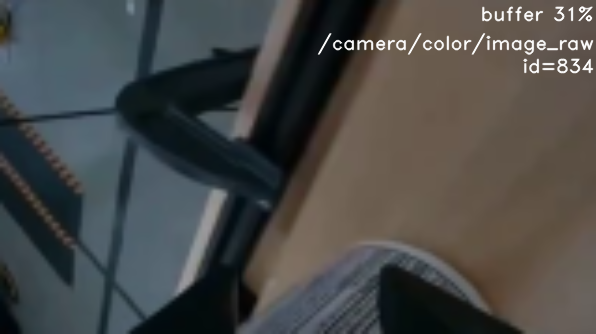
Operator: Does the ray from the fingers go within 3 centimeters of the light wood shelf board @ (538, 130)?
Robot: No
